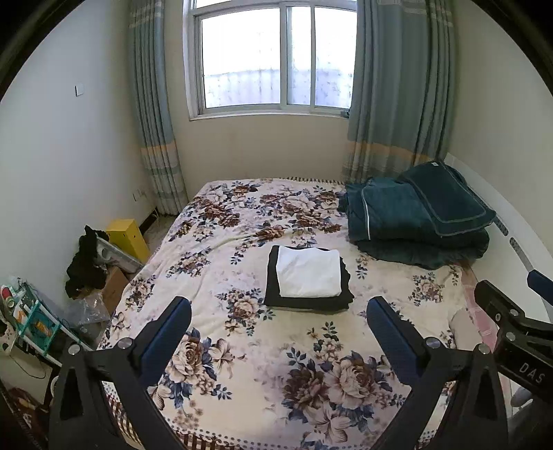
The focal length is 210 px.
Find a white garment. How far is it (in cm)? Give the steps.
Pixel: (306, 272)
Endpoints: (276, 271), (340, 271)
Span in the image = 340 − 276 = 64 px
Real span ≈ 22.0 cm
Depth = focal length × real span ÷ span in the image = 210 × 22.0 ÷ 64 = 72.2 cm
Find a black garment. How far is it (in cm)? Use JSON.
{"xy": [340, 302], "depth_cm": 68.7}
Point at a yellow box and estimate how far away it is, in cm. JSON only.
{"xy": [123, 233], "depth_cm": 128.7}
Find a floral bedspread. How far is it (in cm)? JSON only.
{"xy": [254, 375], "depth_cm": 55.0}
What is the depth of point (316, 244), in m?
1.023
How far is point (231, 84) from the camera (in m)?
1.445
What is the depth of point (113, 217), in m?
1.411
